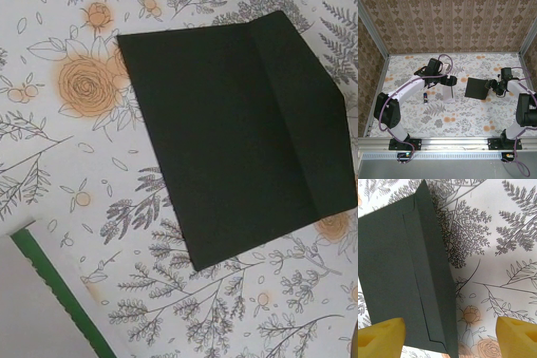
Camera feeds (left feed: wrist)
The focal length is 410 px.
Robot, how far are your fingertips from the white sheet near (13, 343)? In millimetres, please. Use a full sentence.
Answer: The white sheet near (13, 343) is located 128 millimetres from the end effector's fingertips.
